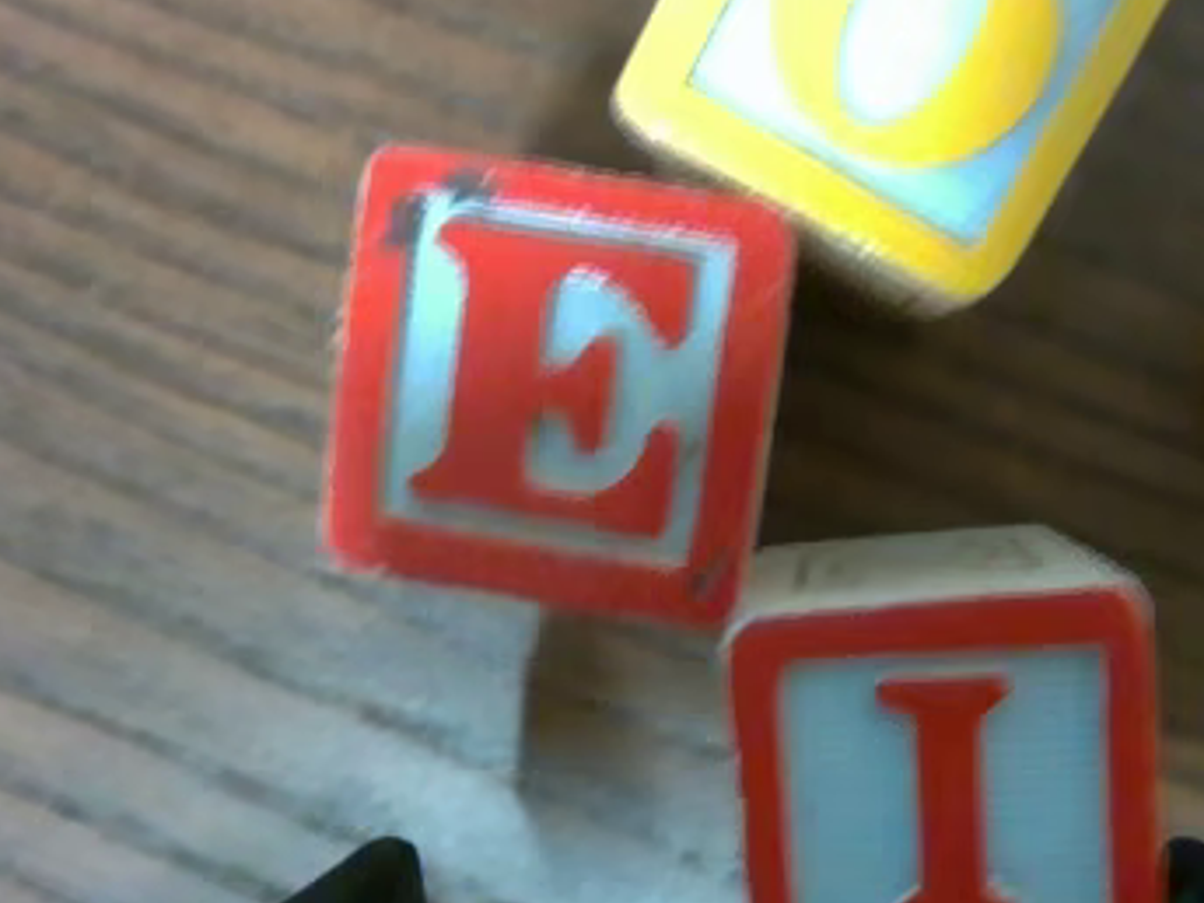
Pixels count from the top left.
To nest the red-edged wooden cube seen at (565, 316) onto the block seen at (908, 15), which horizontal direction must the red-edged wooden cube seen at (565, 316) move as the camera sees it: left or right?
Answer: right
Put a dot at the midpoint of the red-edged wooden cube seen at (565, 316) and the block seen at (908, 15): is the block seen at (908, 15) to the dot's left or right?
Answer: right
